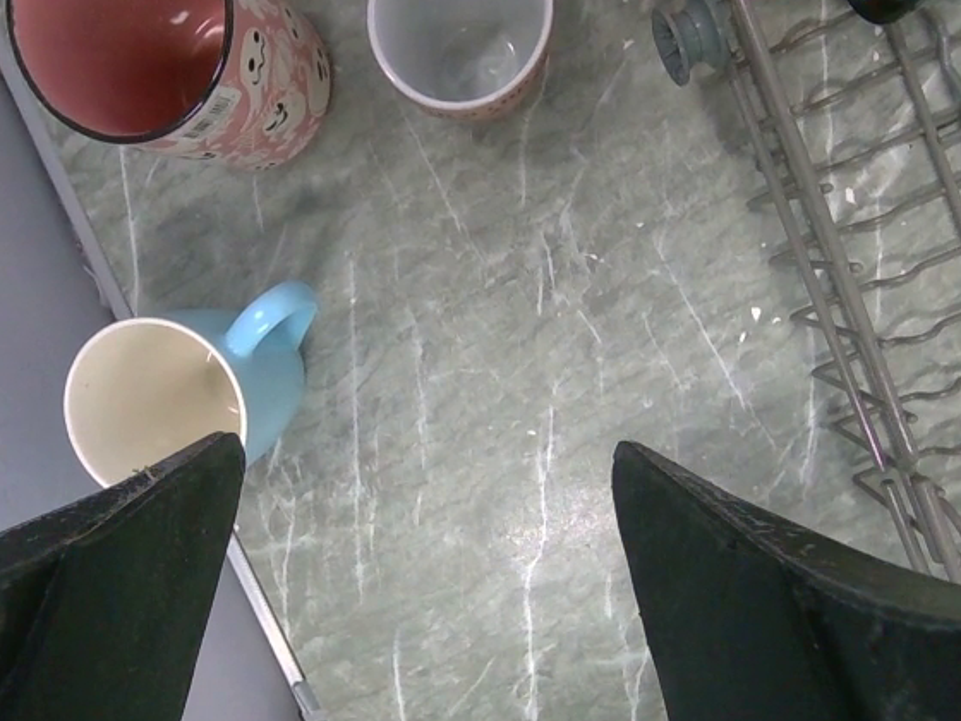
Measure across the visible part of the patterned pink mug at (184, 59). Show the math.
Actual size ≈ 13.3 cm
Opposite edges: (18, 59), (326, 59)
Size in pixels = 326 - 18 = 308 px
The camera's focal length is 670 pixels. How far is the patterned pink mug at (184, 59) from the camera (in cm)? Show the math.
Depth = focal length * actual size / size in pixels = 670 * 13.3 / 308 = 28.9 cm
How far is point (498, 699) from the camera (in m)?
0.392
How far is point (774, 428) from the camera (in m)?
0.338
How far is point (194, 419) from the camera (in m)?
0.360
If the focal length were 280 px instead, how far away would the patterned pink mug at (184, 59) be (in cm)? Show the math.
Depth = focal length * actual size / size in pixels = 280 * 13.3 / 308 = 12.1 cm
